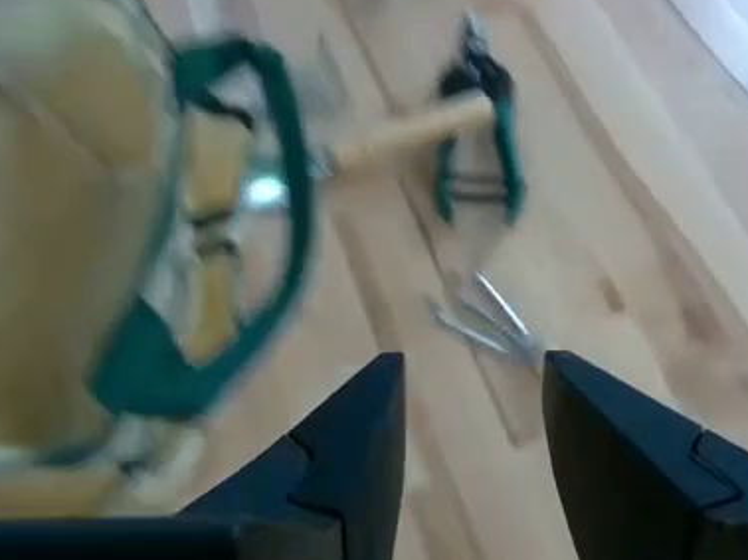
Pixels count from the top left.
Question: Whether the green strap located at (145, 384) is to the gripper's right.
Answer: no

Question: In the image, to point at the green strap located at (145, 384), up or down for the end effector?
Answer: down

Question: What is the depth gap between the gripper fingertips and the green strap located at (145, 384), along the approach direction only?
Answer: approximately 5.0 cm

